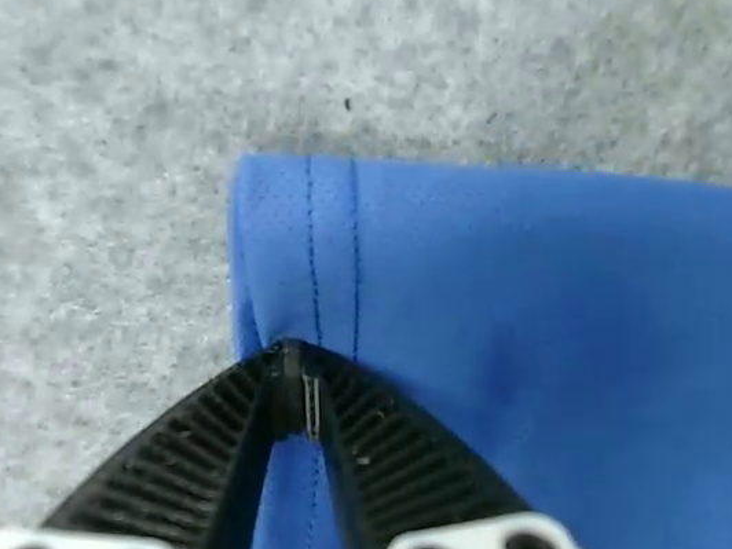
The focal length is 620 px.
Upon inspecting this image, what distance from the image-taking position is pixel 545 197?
113mm

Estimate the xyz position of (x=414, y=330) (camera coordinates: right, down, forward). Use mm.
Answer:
(9, 11, 120)

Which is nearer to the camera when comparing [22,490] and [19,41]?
[19,41]

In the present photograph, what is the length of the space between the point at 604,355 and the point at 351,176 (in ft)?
0.198

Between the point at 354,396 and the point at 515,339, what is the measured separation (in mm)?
35

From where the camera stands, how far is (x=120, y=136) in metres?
0.106

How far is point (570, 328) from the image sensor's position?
122 millimetres

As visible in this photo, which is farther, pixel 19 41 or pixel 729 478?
pixel 729 478

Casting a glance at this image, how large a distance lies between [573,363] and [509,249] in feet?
0.090

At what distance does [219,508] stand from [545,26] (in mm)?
91

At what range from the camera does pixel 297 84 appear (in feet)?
0.347

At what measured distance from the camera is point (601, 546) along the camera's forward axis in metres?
0.139

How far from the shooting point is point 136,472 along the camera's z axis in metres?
0.089

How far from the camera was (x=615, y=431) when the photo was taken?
131 millimetres

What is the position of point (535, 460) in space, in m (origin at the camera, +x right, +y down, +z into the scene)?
(0.034, 0.038, 0.132)

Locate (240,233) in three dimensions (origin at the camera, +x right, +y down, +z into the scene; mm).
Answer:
(-23, -7, 112)

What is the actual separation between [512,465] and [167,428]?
0.072 meters

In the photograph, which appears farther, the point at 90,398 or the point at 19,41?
the point at 90,398

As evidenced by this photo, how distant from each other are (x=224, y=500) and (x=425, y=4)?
0.083 m

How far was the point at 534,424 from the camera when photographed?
0.129 m

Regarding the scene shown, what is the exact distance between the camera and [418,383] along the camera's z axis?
124 millimetres
